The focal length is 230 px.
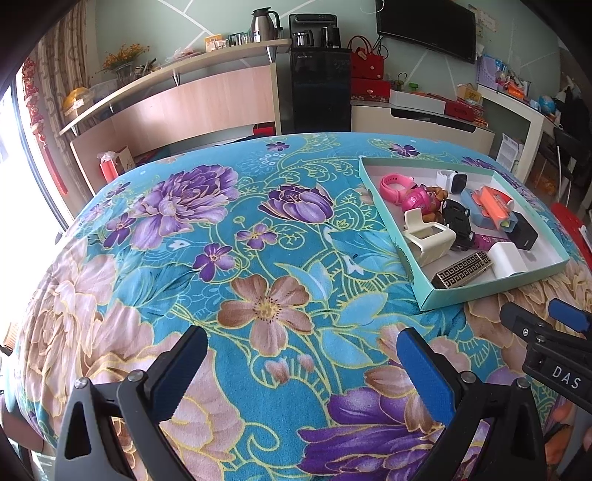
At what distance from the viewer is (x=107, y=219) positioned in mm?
286

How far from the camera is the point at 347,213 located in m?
0.260

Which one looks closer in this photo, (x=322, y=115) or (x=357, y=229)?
(x=357, y=229)

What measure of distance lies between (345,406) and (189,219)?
27.1cm

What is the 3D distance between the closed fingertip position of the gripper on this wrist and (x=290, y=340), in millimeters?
38

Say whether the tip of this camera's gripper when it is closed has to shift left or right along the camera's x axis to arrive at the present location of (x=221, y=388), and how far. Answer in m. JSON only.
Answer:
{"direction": "left", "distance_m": 0.056}

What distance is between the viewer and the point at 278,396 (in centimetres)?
13.2

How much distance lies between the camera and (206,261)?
21.5 centimetres

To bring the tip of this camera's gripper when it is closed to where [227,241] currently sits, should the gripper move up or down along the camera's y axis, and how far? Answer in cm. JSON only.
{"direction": "up", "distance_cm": 5.6}

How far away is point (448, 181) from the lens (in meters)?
0.270

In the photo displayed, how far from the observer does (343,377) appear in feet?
0.452

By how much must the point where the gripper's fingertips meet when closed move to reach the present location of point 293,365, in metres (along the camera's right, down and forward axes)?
(-0.004, 0.038, 0.016)

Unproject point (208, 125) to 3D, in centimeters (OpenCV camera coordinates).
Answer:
(-60.3, -89.2, 121.8)

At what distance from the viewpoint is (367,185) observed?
0.276 metres

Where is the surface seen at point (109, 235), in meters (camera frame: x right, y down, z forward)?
(-0.293, -0.039, 0.257)

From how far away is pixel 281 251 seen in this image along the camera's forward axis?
22.2 cm

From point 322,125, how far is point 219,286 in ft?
4.217

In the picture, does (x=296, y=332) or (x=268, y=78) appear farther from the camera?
(x=268, y=78)

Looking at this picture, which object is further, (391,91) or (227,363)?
(391,91)

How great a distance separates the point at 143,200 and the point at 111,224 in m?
0.074

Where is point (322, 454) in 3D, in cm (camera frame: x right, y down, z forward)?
(1.3, 12.0, 10.3)

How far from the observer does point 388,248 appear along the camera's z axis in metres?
0.218

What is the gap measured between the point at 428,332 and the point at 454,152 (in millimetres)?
455

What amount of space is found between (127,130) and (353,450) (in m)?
1.913

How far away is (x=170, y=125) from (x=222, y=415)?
1666mm

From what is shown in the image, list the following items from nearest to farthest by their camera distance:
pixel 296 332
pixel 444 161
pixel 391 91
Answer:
pixel 296 332 → pixel 444 161 → pixel 391 91

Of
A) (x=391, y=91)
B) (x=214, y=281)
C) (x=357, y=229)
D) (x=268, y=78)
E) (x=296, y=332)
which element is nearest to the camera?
(x=296, y=332)
